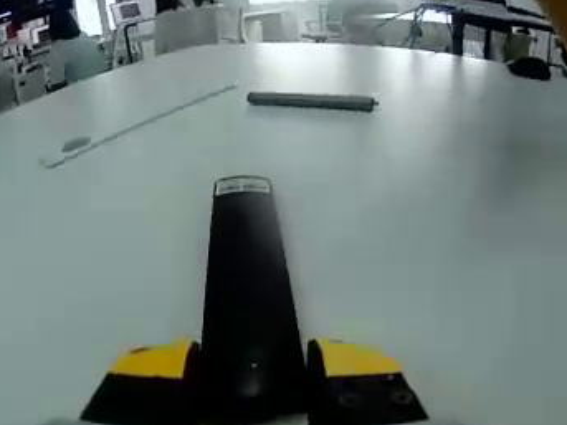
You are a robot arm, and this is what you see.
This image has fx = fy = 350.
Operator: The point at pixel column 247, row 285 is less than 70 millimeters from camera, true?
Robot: No.
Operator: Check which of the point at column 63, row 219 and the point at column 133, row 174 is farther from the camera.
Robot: The point at column 133, row 174.
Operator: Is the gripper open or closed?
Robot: Partly open, with something between its jaws.
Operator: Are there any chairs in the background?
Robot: Yes, there are.
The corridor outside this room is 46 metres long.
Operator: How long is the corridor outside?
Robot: The corridor is 46 metres long.
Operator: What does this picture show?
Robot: A long black object sits between the yellow and black jaws of a gripper over a white table, with a grey rod and a thin stick lying further back.
